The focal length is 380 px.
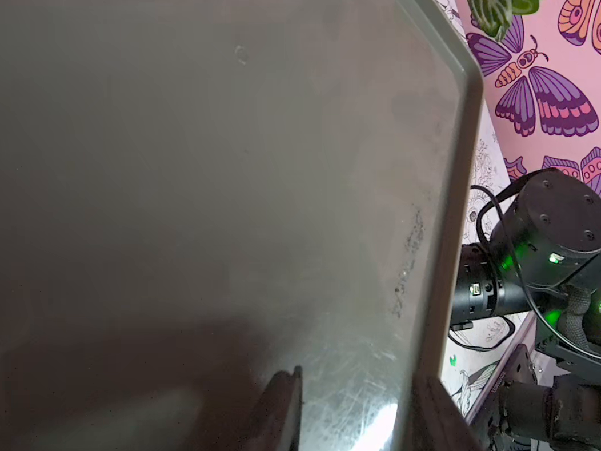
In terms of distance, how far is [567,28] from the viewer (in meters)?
0.559

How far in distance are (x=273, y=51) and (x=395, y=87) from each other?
60 mm

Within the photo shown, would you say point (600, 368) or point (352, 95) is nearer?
point (352, 95)

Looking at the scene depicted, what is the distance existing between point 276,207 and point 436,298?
0.077 m

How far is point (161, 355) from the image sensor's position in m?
0.094

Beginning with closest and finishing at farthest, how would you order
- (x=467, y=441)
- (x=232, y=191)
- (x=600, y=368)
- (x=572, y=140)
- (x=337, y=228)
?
(x=467, y=441), (x=232, y=191), (x=337, y=228), (x=600, y=368), (x=572, y=140)

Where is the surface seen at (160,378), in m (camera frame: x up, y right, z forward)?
(-0.030, -0.029, 0.093)

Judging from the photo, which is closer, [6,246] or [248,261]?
[6,246]

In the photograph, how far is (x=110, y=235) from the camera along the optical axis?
0.298 feet

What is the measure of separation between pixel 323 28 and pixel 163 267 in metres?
0.097

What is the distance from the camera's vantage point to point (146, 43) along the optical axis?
0.100 m

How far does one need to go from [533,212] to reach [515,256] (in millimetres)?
29

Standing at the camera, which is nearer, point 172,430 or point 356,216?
point 172,430

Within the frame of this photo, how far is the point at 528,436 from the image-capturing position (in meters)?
0.509

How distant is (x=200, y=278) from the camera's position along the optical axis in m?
0.101

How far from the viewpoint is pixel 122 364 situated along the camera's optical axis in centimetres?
8.9

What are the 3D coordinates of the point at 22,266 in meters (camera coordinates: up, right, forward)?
(-0.006, -0.051, 0.082)

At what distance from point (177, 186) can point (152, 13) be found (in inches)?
1.70

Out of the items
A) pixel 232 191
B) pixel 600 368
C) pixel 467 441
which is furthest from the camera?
pixel 600 368

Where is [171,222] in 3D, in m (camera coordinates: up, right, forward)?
(0.002, -0.030, 0.099)

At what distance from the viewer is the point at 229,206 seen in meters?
0.109

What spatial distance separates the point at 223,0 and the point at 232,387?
4.01 inches

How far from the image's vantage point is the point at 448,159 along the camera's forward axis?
174mm
